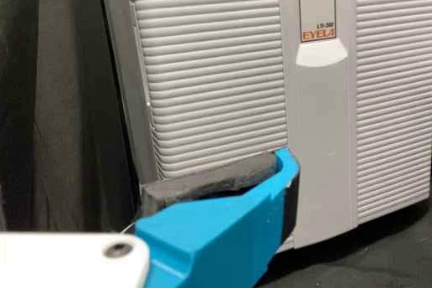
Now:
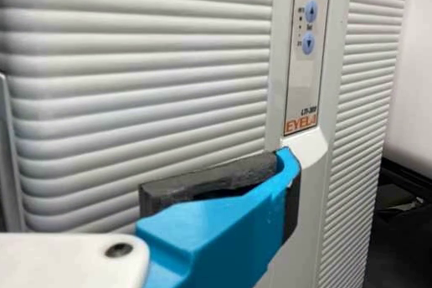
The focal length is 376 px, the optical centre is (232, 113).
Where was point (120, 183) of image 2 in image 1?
[184, 56]
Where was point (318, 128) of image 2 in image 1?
[337, 40]
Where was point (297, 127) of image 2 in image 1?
[314, 37]
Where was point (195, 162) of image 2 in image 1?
[228, 51]
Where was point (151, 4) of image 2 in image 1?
out of view
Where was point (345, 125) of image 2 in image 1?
[370, 39]
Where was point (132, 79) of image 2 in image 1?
[185, 0]
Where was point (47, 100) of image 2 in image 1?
[146, 11]
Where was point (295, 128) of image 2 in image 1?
[312, 37]
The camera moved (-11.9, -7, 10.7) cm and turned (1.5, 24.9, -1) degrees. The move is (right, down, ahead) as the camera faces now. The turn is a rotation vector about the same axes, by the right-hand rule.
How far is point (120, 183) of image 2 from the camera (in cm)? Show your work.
Match in image 1: (184, 56)
Lens distortion: small
Corrected for the turn = (184, 56) rotated by (-1.5, -24.9, 1) degrees = (-3, 55)
Parallax in y = 55 - 183 = -128 px
Pixels from centre = 55 - 113 = -58 px
Depth = (focal length × move down - pixels from centre × move ahead) / parallax = (376 × (-7) - (-58) × 10.7) / (-128) = (-2632 - (-620.6)) / (-128) = -2011.4 / (-128) = 15.7 cm
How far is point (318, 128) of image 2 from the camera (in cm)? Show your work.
Match in image 1: (337, 40)
Lens distortion: small
Corrected for the turn = (337, 40) rotated by (-1.5, -24.9, 1) degrees = (171, 52)
Parallax in x = 171 - 318 = -147 px
Pixels from centre = 171 - 232 = -61 px
Depth = (focal length × move right - pixels from centre × move ahead) / parallax = (376 × (-11.9) - (-61) × 10.7) / (-147) = (-4474.4 - (-652.7)) / (-147) = -3821.7 / (-147) = 26.0 cm
